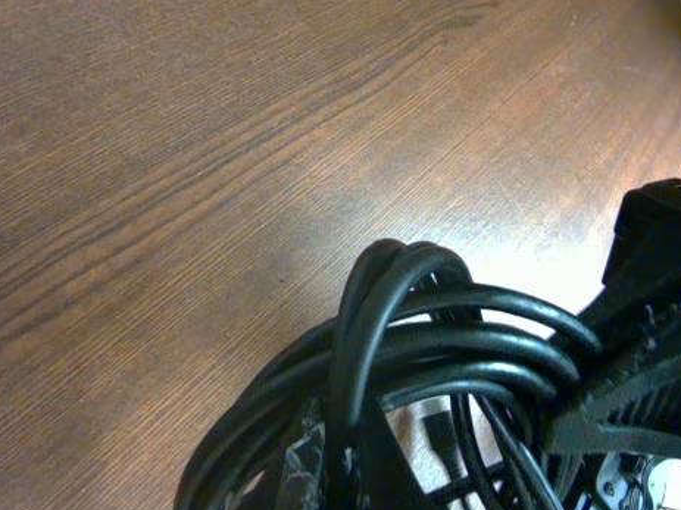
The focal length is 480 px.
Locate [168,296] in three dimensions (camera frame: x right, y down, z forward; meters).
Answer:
(-0.094, 0.022, 0.262)

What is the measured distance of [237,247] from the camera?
0.286m

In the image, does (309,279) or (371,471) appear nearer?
(371,471)

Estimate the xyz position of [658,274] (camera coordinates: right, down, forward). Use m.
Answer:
(0.093, 0.006, 0.137)

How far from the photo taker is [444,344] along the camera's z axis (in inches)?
4.17

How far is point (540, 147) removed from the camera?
0.442 metres

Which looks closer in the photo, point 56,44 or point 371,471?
point 371,471

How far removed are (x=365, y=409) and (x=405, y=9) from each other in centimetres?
39.0

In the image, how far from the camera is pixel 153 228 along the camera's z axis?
0.266 metres

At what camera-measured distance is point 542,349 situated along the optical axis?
0.115m

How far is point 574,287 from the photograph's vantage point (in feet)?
1.393

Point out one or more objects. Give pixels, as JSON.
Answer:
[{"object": "cables", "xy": [437, 341]}]

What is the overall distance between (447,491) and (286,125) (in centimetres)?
26.1

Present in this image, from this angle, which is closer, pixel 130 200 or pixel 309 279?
pixel 130 200

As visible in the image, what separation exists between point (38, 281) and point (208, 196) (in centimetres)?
9.8

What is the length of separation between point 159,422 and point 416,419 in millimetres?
163

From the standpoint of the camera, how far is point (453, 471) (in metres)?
0.324

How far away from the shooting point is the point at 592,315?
0.134 m
